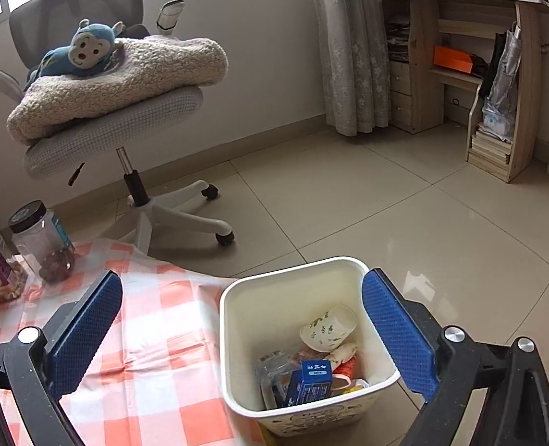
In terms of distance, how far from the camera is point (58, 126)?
20.80 inches

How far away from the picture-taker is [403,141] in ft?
4.46

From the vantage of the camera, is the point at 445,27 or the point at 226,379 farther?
the point at 445,27

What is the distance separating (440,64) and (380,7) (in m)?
0.43

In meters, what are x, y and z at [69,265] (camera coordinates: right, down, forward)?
(-0.440, 0.105, 0.529)

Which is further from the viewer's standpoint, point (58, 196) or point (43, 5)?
point (58, 196)

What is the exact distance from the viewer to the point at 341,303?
506 millimetres

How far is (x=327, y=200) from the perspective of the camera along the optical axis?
108.1cm

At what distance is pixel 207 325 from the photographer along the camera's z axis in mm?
412

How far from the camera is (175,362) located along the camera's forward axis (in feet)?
1.18

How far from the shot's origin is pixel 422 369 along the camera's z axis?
7.0cm

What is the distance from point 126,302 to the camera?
450 mm

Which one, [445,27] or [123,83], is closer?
[123,83]

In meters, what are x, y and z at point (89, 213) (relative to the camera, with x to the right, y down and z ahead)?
(-0.933, -0.027, 1.296)

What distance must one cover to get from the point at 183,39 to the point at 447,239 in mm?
1340

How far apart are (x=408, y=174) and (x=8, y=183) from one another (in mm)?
1909

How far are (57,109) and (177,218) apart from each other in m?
0.52
